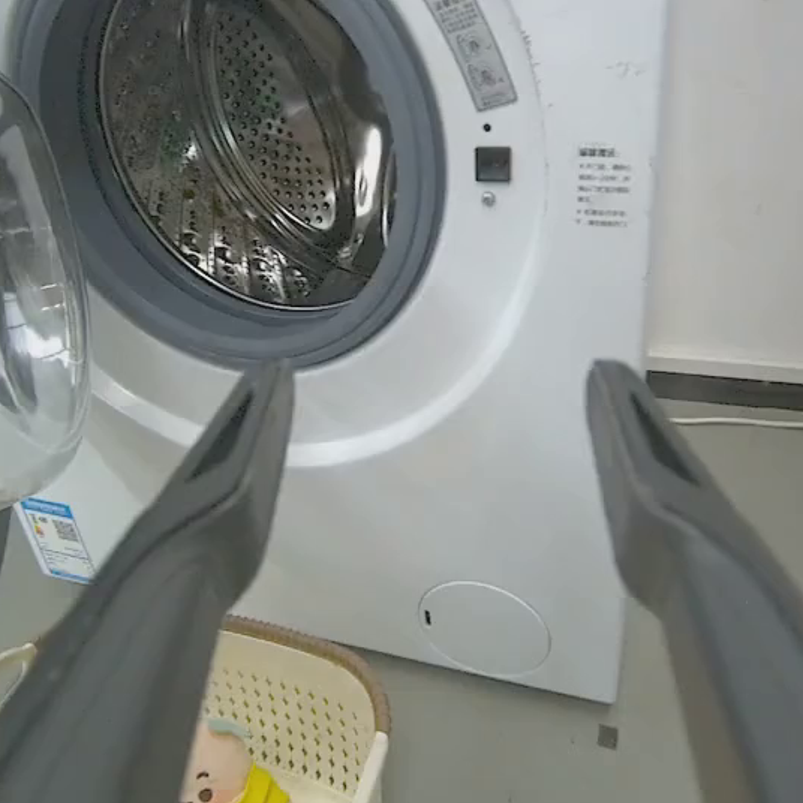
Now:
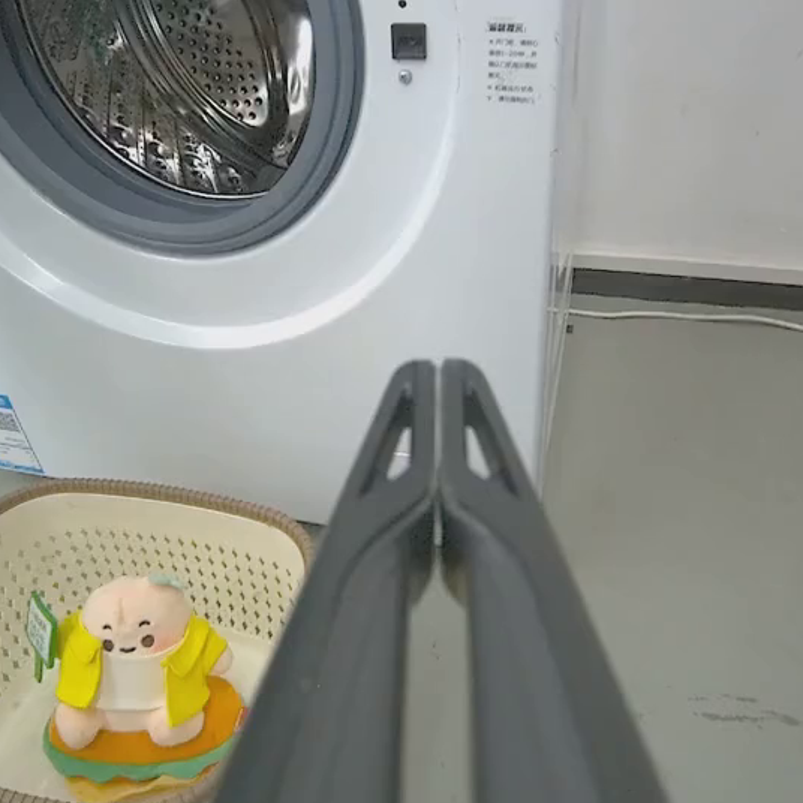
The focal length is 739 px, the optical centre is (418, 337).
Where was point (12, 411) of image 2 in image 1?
[72, 520]
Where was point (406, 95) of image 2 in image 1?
[489, 216]
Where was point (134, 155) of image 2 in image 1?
[203, 261]
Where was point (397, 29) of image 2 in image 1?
[481, 152]
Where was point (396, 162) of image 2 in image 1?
[477, 282]
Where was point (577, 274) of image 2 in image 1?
[648, 377]
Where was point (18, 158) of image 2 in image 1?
[94, 271]
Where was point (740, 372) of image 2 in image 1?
out of view
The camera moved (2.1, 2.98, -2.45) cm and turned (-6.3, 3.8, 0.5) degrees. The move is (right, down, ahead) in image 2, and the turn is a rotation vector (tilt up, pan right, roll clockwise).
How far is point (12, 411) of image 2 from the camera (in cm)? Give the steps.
Same point in image 1: (72, 520)
Lens distortion: small
Without the rotation = (72, 520) rotated by (6.3, -3.8, -0.5) degrees = (20, 444)
Parallax in y = 444 - 411 = 33 px
Pixels from centre = 444 - 337 = 107 px
Depth = (focal length · move down - pixels from centre · move ahead) / parallax = (739 · 2.98 - 107 · (-2.45)) / 33 = (2202.22 - (-262.15)) / 33 = 2464.37 / 33 = 74.7 cm
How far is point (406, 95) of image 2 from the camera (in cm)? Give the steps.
Same point in image 1: (489, 216)
Lens distortion: small
Without the rotation = (489, 216) rotated by (6.3, -3.8, -0.5) degrees = (439, 131)
Parallax in y = 131 - 95 = 36 px
Pixels from centre = 131 - 337 = -206 px
Depth = (focal length · move down - pixels from centre · move ahead) / parallax = (739 · 2.98 - (-206) · (-2.45)) / 36 = (2202.22 - 504.7) / 36 = 1697.52 / 36 = 47.2 cm
